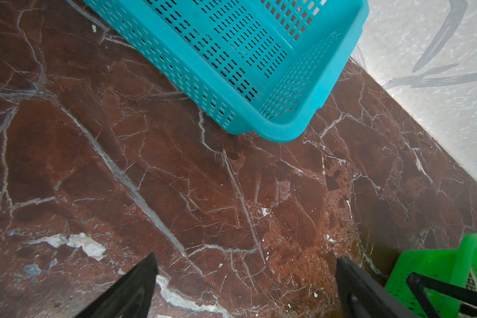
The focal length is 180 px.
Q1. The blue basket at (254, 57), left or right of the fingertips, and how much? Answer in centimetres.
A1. Right 1.8 centimetres.

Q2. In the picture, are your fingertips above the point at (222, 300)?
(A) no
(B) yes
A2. (B) yes

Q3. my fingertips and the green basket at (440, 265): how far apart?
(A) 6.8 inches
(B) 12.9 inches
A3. (B) 12.9 inches

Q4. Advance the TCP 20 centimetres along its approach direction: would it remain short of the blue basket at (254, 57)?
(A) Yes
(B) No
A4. (A) Yes

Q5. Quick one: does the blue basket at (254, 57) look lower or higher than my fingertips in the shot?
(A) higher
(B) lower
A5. (A) higher

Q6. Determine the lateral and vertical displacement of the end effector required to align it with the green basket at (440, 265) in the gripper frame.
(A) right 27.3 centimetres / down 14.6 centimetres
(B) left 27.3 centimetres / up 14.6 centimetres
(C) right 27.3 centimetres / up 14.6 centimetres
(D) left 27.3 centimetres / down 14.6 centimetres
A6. (A) right 27.3 centimetres / down 14.6 centimetres

